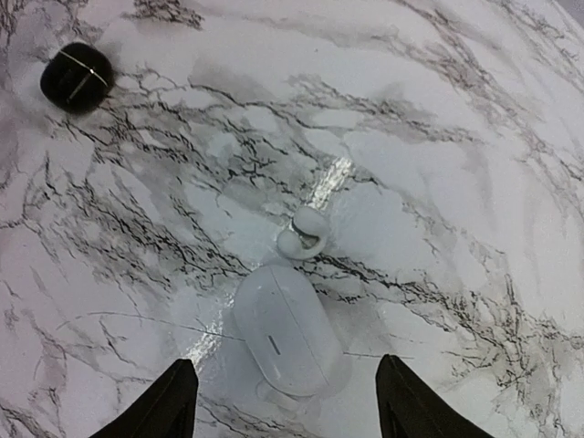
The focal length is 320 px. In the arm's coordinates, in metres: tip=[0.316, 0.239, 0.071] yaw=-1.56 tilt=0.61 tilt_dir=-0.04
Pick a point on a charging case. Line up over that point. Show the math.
Charging case: pixel (288, 335)
Where the gripper would land: (284, 347)
Gap right in the image ≈ 0.002 m
Gap up in the image ≈ 0.005 m
Image right, in the arm's axes = (cos(yaw), sin(yaw)) = (cos(-1.56), sin(-1.56)) = (0.011, -1.000)
Image up, in the arm's axes = (-sin(yaw), cos(yaw)) = (1.000, 0.011)
Move = gap right × image right + gap up × image up = 0.002 × (0.011, -1.000) + 0.005 × (1.000, 0.011) = (0.005, -0.002) m
Target = tip + move = (0.316, 0.239) + (0.005, -0.002) = (0.321, 0.237) m
Distance to move = √(0.005² + (-0.002)²) = 0.005 m
Lined up before moving (within 0.02 m)? 0.005 < 0.02, so yes
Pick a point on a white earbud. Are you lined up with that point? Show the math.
White earbud: pixel (308, 223)
Where the gripper would land: (284, 347)
Gap right in the image ≈ 0.013 m
Gap up in the image ≈ 0.057 m
Image right, in the arm's axes = (cos(yaw), sin(yaw)) = (cos(-1.56), sin(-1.56)) = (0.011, -1.000)
Image up, in the arm's axes = (-sin(yaw), cos(yaw)) = (1.000, 0.011)
Move = gap right × image right + gap up × image up = 0.013 × (0.011, -1.000) + 0.057 × (1.000, 0.011) = (0.057, -0.012) m
Target = tip + move = (0.316, 0.239) + (0.057, -0.012) = (0.373, 0.227) m
Distance to move = √(0.057² + (-0.012)²) = 0.058 m
Lined up (within 0.02 m)? 0.058 ≥ 0.02, so no
